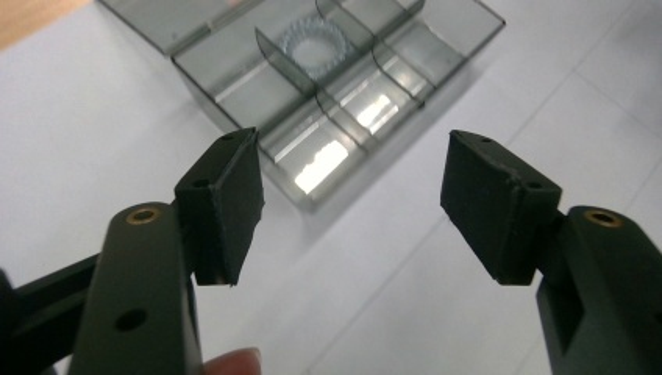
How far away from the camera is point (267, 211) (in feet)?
0.719

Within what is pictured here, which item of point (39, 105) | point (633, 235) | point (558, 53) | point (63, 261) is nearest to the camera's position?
point (633, 235)

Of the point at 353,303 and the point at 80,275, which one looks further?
the point at 353,303

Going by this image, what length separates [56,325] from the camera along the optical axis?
62 millimetres

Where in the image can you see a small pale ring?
[316, 41]

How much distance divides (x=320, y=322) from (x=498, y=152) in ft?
0.495

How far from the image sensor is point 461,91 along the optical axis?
259mm

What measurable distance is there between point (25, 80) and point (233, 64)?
0.143 metres

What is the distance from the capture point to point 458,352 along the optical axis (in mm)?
205

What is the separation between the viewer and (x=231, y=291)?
0.667 ft

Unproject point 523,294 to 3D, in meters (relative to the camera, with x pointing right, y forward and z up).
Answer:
(0.125, 0.219, -0.069)

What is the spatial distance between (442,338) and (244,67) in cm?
22.6

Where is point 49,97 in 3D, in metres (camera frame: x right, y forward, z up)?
(-0.193, 0.231, 0.062)

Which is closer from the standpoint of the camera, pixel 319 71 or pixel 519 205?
pixel 519 205

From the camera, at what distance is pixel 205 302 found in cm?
20.0

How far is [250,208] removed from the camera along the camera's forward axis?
103 mm

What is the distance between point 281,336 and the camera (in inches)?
7.79

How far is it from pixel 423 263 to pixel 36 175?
253 mm
